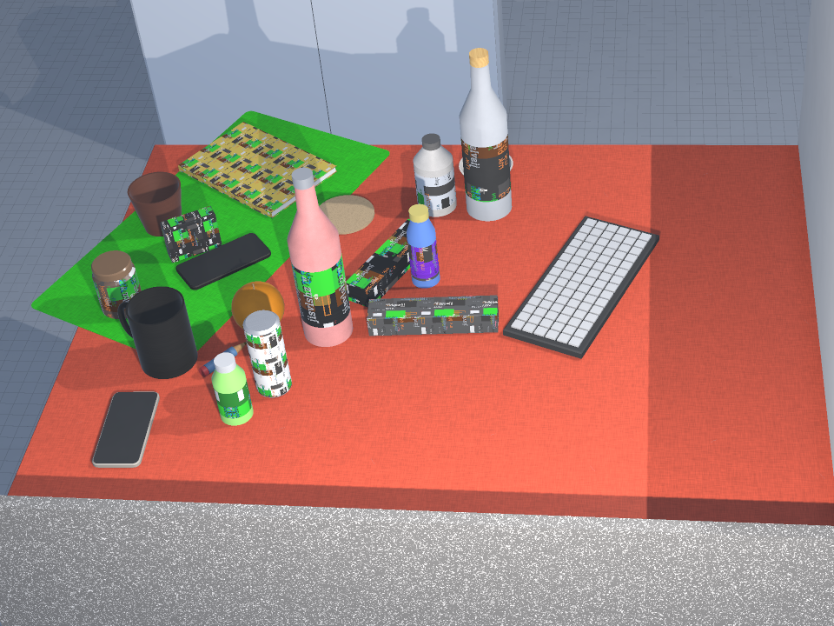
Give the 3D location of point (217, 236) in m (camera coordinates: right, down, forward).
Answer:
(-0.330, -0.126, 2.504)

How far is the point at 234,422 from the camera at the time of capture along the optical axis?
2204 millimetres

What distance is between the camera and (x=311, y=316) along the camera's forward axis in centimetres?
228.1

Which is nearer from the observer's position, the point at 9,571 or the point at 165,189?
the point at 9,571

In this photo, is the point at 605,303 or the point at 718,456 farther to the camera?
the point at 605,303

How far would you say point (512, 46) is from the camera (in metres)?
4.165

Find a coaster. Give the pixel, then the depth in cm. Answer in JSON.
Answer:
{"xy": [348, 213], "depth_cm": 255.1}

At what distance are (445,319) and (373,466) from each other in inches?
11.27

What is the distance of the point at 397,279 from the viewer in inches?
95.05

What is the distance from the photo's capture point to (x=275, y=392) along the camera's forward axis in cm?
223.2

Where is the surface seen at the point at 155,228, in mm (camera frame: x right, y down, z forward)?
(-439, -142, 2539)

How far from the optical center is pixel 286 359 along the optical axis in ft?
7.275

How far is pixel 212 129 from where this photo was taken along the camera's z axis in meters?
3.774

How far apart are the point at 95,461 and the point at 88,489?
46mm

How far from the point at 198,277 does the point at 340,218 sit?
26.4 centimetres

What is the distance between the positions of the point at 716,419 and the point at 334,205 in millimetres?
784

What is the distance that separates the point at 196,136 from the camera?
3.791 m

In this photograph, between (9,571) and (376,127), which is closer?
(9,571)

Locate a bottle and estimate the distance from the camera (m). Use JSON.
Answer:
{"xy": [318, 268], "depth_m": 2.212}
